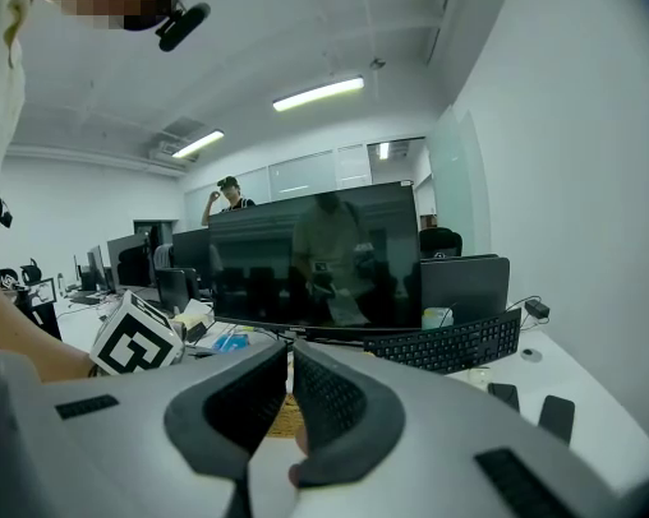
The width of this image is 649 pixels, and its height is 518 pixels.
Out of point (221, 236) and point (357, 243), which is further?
point (221, 236)

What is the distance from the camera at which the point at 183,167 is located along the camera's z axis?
327.7cm

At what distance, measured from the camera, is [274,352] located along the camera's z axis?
91 millimetres

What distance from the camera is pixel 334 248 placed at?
0.48 metres

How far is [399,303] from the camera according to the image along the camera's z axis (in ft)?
1.47

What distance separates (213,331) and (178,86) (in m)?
3.36

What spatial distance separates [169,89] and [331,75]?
7.885 feet

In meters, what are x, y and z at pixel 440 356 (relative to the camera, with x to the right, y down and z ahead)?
(0.276, 0.229, 0.409)

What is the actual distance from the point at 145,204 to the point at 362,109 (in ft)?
14.74

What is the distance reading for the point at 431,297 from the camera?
20.15 inches

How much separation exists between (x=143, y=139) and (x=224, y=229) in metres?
4.28

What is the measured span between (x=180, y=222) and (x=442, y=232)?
190.94 inches

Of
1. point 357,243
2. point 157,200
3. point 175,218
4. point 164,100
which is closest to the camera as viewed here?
point 357,243

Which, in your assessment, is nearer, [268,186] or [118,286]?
[118,286]

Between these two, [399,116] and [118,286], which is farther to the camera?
[399,116]

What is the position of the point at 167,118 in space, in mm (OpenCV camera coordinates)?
(-2631, -2447, 2146)

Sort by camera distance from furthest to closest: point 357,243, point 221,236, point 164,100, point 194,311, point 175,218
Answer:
point 175,218, point 164,100, point 194,311, point 221,236, point 357,243

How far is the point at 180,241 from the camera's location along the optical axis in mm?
1079

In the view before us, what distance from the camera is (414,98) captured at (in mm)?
2266

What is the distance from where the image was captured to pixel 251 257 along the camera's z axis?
534mm

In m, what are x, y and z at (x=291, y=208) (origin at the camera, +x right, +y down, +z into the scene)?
(-0.085, -0.135, 0.497)

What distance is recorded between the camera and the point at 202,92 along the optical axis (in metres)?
1.95

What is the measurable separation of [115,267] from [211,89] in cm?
294.1
